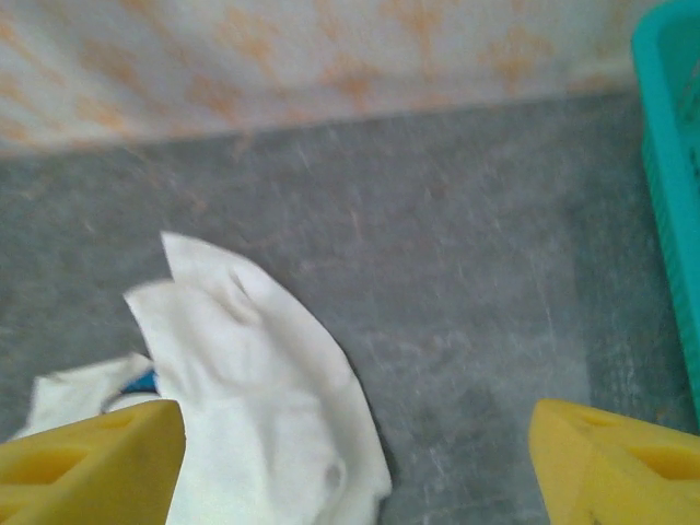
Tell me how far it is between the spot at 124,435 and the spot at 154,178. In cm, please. 44.3 centimetres.
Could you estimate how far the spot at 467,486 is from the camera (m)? 0.296 metres.
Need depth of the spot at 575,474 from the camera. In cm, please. 7.6 centimetres.
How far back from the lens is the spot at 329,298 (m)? 0.367 metres.
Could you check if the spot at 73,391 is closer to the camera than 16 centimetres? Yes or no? No.
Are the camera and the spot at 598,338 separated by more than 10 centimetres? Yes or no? Yes.
